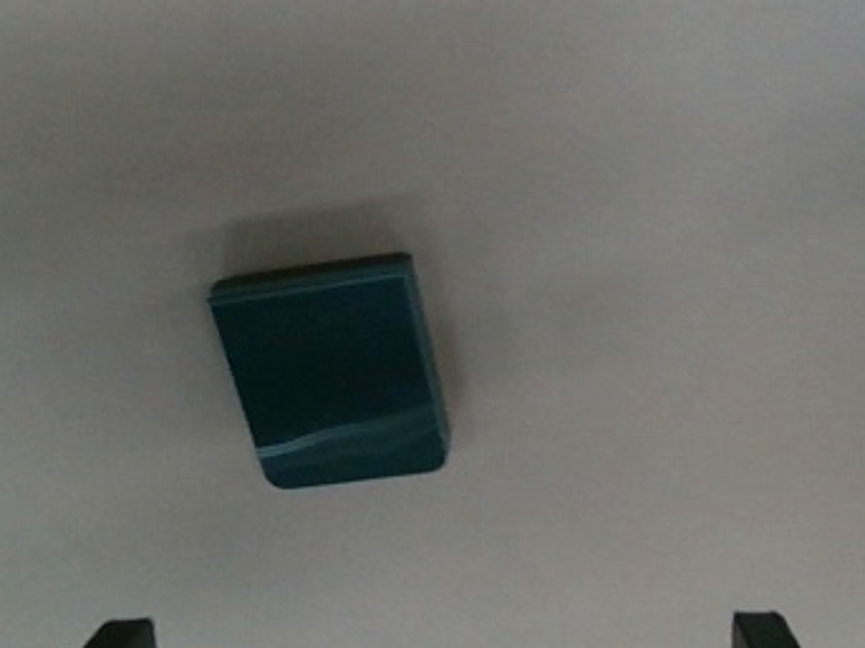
[request] will need to grip the phone, how wide is it
Give it in centimetres.
[reply] 7.2 cm.
[request] Where along the depth axis is the phone, counting from the camera? Give it in centimetres.
[reply] 34.4 cm.
